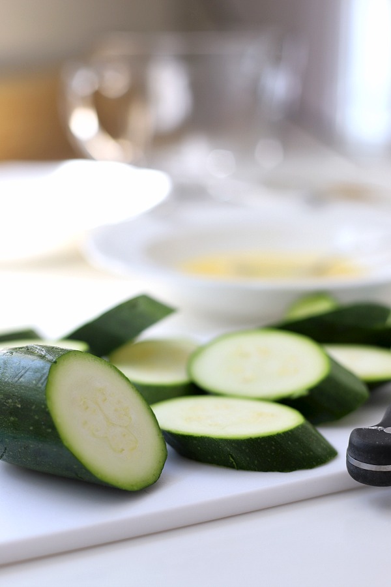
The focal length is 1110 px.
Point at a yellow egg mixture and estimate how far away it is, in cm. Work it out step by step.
Location: (270, 266)
Endpoints: (180, 265), (363, 267)
Size in the image = sqrt((363 - 180)^2 + (267 - 265)^2) = 183 px
Real size ≈ 11.1 cm
Depth = focal length * real size / size in the image = 1110 * 11.1 / 183 = 67.3 cm
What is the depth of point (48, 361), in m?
0.401
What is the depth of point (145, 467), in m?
0.406
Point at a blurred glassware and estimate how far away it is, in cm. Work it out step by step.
Location: (184, 103)
Endpoints: (63, 101), (292, 105)
Size in the image = sqrt((292 - 63)^2 + (105 - 101)^2) = 229 px
Real size ≈ 19.0 cm
Depth = focal length * real size / size in the image = 1110 * 19.0 / 229 = 92.1 cm
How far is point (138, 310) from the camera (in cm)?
50.5
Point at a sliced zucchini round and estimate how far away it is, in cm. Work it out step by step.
Location: (242, 433)
Endpoints: (156, 416), (336, 452)
Size in the image = sqrt((336 - 156)^2 + (452 - 416)^2) = 184 px
Real size ≈ 7.0 cm
Depth = focal length * real size / size in the image = 1110 * 7.0 / 184 = 42.2 cm
